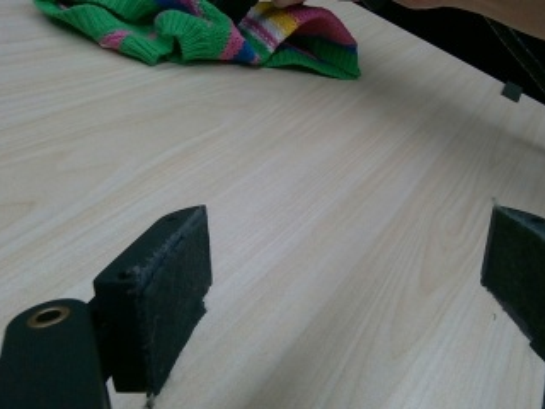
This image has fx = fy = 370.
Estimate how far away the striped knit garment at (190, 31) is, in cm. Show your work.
Real size: about 22.4 cm
Endpoints: (65, 22), (354, 44)
Size in the image = sqrt((354 - 65)^2 + (44 - 22)^2) = 290 px
Depth = focal length * real size / size in the image = 370 * 22.4 / 290 = 28.6 cm
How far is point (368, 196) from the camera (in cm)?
23.5
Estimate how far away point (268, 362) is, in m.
0.149
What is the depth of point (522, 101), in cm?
41.8
